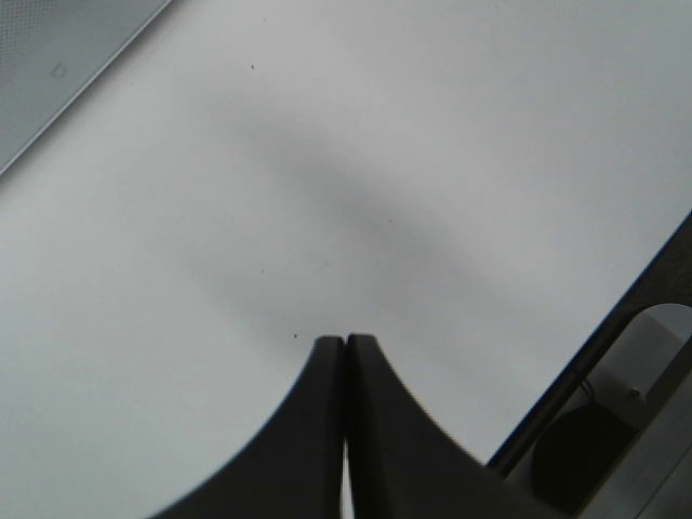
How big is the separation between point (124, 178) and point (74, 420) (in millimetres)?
139

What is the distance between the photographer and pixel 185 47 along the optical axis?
33.5cm

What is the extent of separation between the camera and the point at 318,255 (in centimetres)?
31.0

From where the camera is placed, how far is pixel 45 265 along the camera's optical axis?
31.3 centimetres

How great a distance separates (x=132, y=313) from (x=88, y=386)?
47 mm

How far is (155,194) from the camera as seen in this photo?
315 millimetres

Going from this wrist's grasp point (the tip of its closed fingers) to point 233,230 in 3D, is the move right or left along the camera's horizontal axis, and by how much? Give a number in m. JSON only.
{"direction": "left", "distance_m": 0.064}

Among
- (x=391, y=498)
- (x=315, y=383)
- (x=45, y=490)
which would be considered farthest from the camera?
(x=45, y=490)

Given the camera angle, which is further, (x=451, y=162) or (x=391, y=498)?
(x=451, y=162)

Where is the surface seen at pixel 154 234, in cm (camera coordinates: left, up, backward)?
(11.0, 0.1, -31.2)

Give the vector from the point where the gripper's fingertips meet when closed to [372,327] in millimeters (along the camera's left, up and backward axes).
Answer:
(-17, -21, -188)

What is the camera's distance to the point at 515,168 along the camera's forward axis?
1.046 feet

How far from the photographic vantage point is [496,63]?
12.93 inches

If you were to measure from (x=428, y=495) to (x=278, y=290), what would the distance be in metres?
0.247

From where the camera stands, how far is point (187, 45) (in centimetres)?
33.5

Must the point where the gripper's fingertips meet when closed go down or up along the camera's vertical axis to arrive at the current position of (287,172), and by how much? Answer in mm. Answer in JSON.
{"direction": "up", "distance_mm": 70}

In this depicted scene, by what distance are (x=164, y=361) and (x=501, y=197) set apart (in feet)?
0.707

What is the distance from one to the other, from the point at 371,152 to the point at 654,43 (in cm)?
18.3

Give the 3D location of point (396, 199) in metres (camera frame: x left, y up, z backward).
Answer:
(-0.031, 0.022, -0.318)

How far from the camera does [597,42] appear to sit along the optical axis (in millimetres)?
327

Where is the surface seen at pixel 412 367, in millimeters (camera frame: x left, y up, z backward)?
(-39, -75, -305)

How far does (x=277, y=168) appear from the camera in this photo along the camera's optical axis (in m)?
0.319

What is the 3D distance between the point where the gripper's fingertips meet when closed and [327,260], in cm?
19.1

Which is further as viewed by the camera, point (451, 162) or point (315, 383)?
point (451, 162)

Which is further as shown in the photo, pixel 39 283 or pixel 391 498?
pixel 39 283

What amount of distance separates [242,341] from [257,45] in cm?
18.1

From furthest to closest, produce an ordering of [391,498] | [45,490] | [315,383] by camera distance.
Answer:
[45,490]
[315,383]
[391,498]
